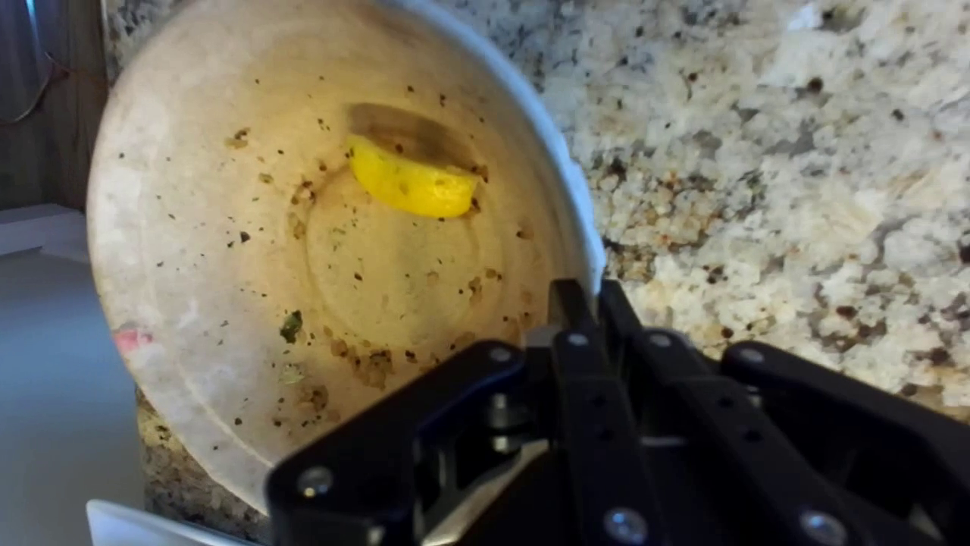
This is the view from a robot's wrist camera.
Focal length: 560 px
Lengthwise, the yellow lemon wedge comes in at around 2.0 in.
